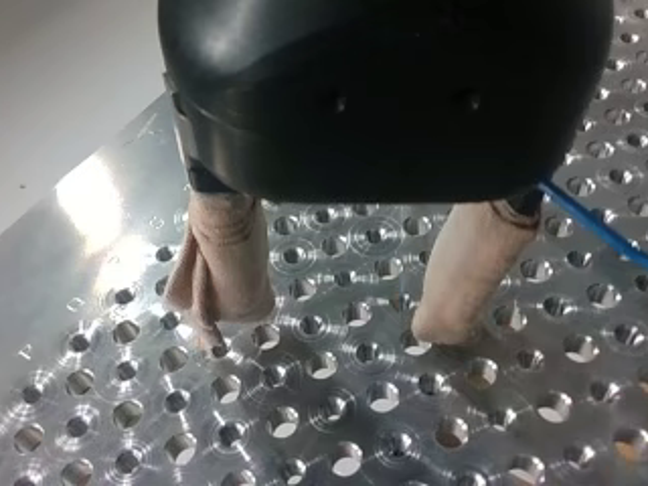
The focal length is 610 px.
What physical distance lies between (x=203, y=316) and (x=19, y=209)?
0.417 feet

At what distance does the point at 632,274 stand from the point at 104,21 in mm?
272

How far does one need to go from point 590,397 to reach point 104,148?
0.645ft

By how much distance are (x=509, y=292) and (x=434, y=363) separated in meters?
0.033

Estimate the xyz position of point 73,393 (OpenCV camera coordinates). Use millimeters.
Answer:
(-73, 44, 179)

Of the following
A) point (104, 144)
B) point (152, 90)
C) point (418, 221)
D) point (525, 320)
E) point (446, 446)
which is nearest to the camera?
point (446, 446)

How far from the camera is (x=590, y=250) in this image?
19.2 centimetres

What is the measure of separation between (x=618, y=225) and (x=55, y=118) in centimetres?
22.7

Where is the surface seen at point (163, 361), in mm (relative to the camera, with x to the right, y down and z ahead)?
(-48, 35, 183)

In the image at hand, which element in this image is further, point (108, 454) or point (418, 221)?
point (418, 221)

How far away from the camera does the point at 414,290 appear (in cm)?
18.9

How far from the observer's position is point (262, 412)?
16.9 cm

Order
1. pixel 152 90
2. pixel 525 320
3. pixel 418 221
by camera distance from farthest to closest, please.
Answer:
pixel 152 90, pixel 418 221, pixel 525 320

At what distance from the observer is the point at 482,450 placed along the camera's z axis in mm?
156

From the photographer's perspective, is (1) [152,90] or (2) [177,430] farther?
(1) [152,90]

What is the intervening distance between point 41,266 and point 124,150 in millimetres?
59

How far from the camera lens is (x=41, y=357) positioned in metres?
0.188

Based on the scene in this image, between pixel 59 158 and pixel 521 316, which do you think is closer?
pixel 521 316

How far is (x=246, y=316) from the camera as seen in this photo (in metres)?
0.149

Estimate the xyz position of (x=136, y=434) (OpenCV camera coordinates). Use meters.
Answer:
(-0.052, 0.053, 0.168)

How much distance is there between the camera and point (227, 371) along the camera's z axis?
17.8cm

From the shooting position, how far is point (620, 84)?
0.789 ft

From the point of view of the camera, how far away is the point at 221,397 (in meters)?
0.173
